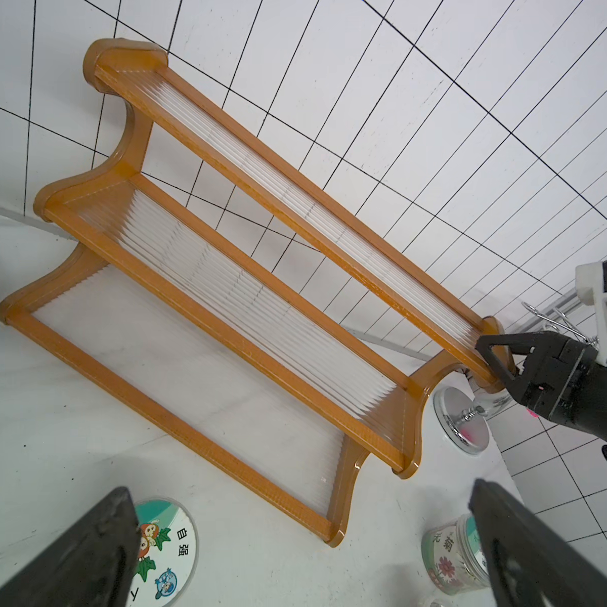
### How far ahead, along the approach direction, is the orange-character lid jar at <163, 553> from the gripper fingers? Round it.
roughly 11 cm

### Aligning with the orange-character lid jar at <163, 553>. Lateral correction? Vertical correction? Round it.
left 11 cm, then down 22 cm

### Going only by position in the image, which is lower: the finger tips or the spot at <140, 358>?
the finger tips

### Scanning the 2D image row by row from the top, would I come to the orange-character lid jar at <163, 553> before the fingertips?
no

